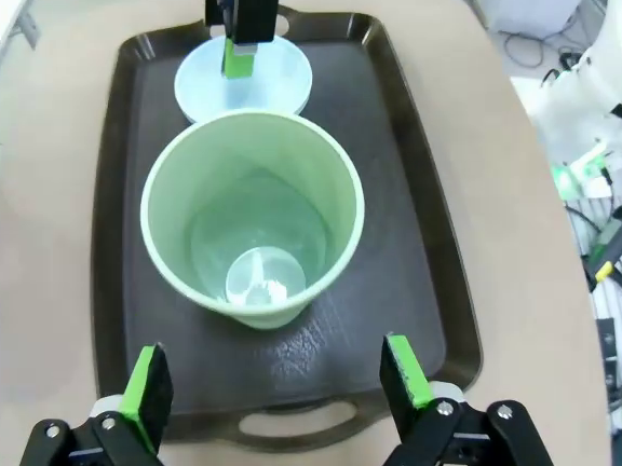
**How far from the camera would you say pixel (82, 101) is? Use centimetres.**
35.7cm

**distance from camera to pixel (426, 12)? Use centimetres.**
44.3cm

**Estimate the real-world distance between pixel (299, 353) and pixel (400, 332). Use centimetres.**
7.9cm

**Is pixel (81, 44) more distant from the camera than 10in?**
Yes

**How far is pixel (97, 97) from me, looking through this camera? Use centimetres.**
36.0cm

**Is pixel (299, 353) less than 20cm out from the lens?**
No

